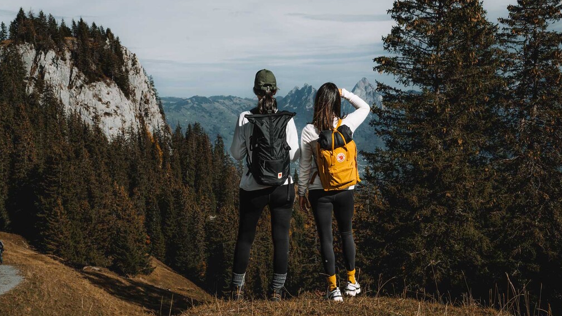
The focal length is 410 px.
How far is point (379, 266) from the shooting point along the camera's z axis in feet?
59.2

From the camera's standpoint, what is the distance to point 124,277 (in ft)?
153

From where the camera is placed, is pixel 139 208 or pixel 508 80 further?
pixel 139 208

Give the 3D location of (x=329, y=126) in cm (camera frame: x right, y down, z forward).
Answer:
(64, -41, 547)

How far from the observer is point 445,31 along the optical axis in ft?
56.5

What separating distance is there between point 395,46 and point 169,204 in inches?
2421

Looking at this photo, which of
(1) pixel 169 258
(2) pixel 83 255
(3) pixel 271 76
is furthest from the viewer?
(1) pixel 169 258

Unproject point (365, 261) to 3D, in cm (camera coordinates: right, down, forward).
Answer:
(448, 549, 2199)

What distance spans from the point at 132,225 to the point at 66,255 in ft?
32.9

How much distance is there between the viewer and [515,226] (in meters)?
17.7

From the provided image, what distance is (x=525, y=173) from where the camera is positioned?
18.3 meters

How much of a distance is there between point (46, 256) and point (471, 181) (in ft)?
138

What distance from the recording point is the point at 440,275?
15.7 m

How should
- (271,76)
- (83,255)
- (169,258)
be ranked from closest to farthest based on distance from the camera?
(271,76) → (83,255) → (169,258)

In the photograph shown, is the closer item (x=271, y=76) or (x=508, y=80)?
(x=271, y=76)

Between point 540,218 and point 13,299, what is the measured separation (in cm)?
2483

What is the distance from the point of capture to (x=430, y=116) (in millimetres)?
17455

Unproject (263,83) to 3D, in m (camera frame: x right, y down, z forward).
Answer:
(-0.22, -0.96, 5.29)

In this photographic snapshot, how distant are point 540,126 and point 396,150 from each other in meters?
6.48

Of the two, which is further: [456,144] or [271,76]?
[456,144]

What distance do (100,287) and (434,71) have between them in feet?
88.8

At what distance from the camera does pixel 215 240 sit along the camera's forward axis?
5961cm

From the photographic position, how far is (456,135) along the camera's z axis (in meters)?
16.6
